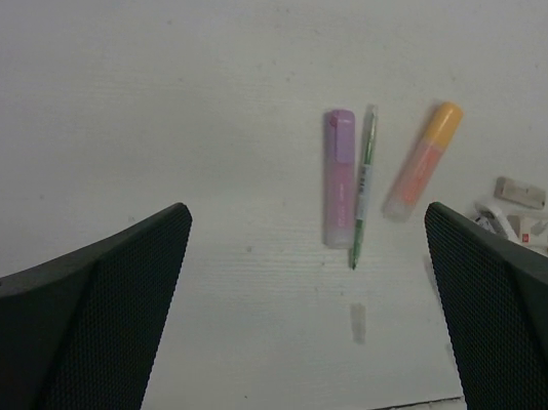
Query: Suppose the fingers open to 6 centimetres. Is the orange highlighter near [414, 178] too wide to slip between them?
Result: no
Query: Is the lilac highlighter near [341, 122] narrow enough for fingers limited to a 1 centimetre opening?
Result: no
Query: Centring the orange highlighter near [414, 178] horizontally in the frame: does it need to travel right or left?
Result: left
